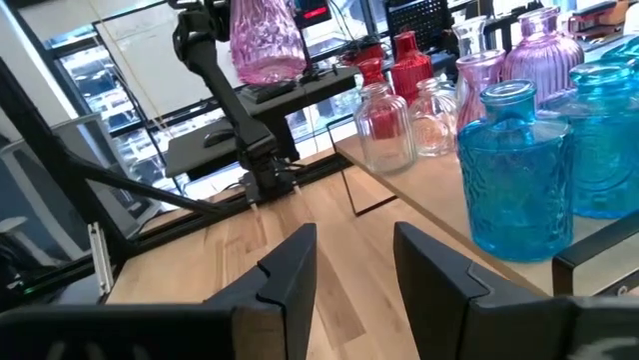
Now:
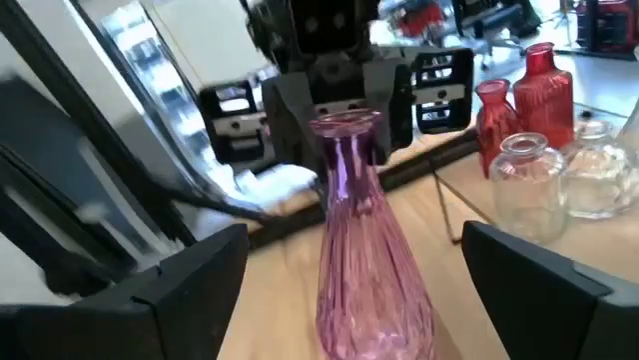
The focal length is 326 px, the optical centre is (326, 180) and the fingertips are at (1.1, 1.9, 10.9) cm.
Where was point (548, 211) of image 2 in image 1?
[402, 152]
